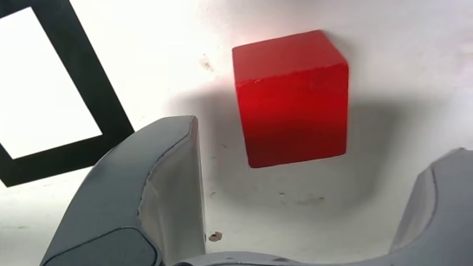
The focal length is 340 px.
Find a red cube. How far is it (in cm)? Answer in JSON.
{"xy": [292, 98], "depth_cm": 12.3}
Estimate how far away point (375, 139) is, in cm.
17.6
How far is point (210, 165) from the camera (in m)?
0.194
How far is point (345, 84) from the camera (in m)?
0.119
